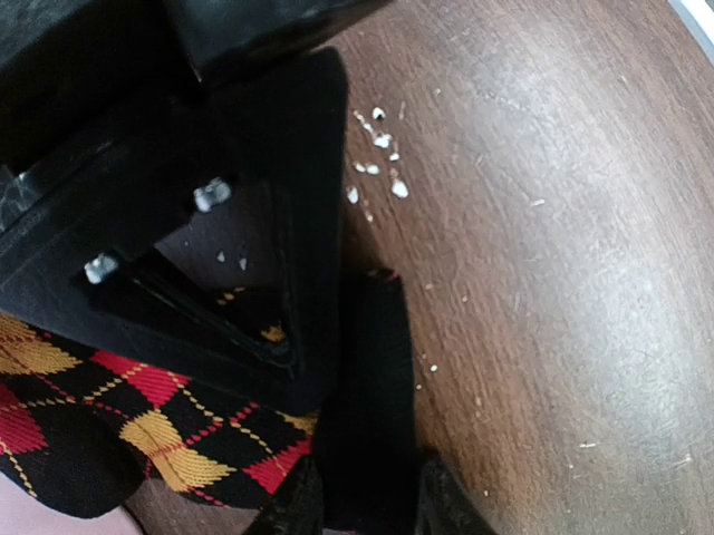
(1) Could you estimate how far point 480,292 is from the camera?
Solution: 9.0 cm.
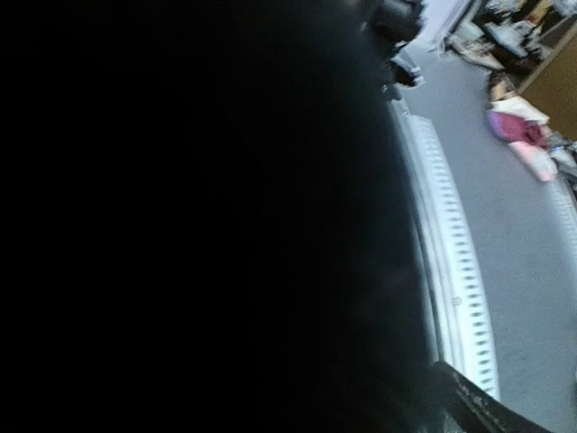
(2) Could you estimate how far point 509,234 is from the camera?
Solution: 36.8 cm.
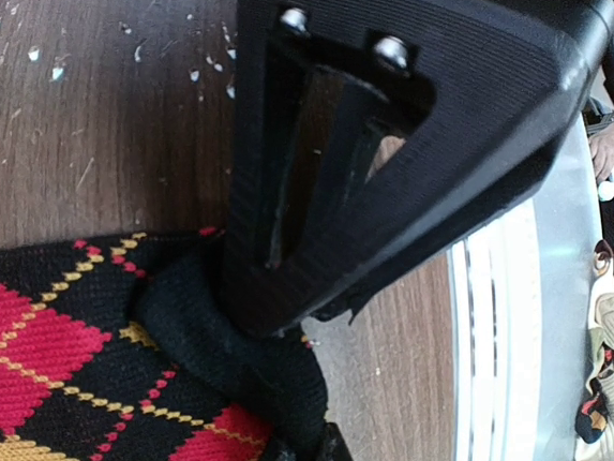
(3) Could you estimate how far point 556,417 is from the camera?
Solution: 27.9 cm.
